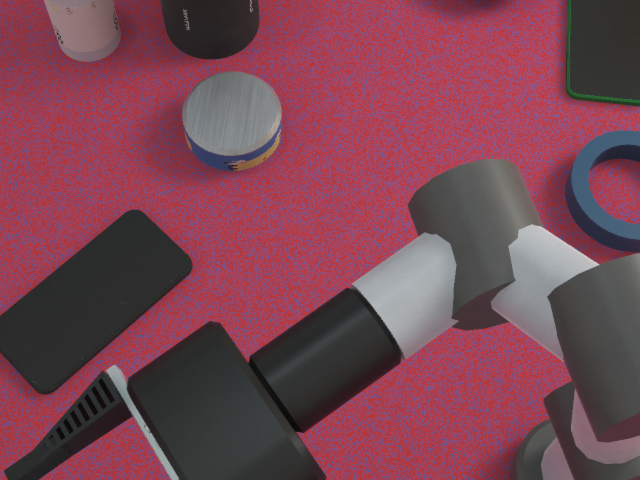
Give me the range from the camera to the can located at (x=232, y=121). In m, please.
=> 0.890
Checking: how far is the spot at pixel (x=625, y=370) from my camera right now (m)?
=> 0.462
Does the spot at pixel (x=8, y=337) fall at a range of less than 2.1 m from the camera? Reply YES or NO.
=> YES.
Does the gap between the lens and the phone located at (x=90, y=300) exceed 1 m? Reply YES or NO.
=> NO.
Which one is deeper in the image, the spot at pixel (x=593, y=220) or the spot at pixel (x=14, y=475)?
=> spot at pixel (x=593, y=220)
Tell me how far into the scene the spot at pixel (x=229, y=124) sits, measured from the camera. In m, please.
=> 0.888
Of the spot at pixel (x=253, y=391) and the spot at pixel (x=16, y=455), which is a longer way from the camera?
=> spot at pixel (x=16, y=455)
